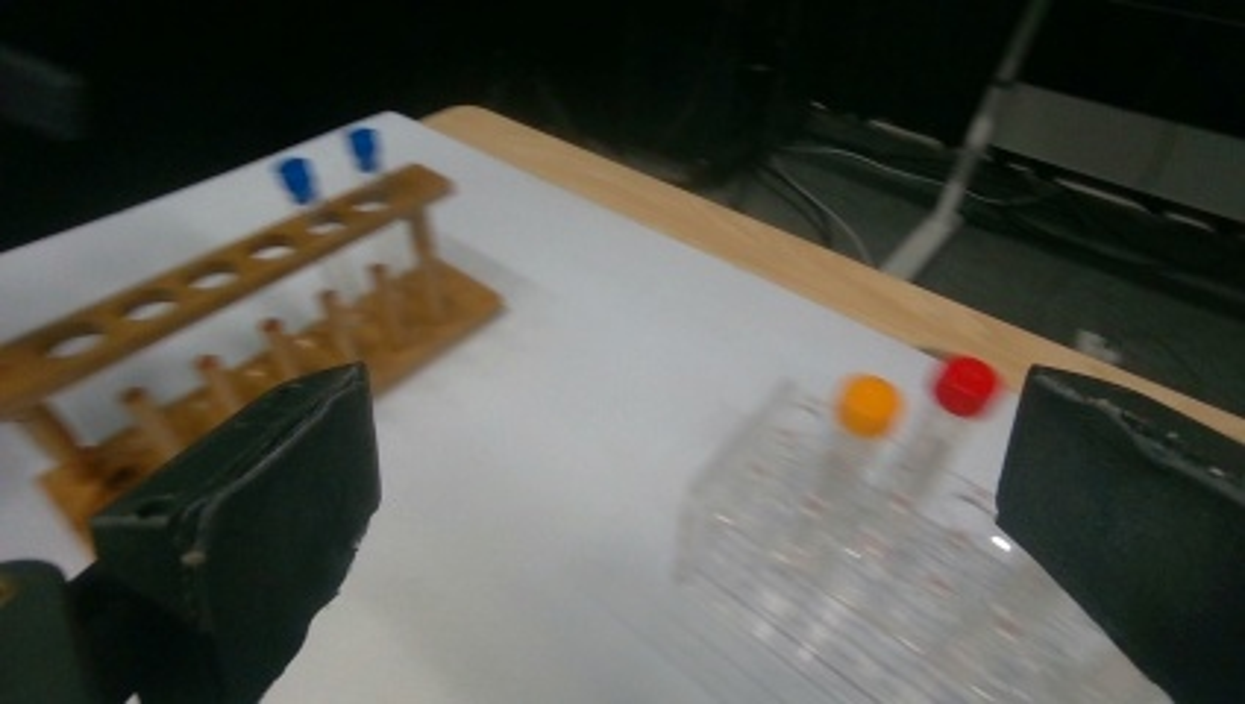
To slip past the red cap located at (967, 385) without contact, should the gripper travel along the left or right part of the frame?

left

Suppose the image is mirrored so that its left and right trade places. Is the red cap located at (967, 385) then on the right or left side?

left

